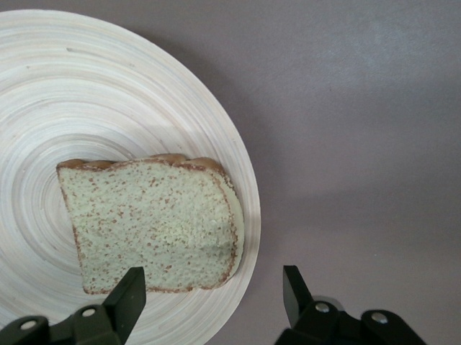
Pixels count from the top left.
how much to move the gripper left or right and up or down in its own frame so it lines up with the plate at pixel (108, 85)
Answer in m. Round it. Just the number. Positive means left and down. (0.08, -0.12)
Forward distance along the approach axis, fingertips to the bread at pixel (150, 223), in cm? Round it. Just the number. 4
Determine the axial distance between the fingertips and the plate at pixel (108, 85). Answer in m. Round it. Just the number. 0.05
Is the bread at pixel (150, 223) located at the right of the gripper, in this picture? Nope
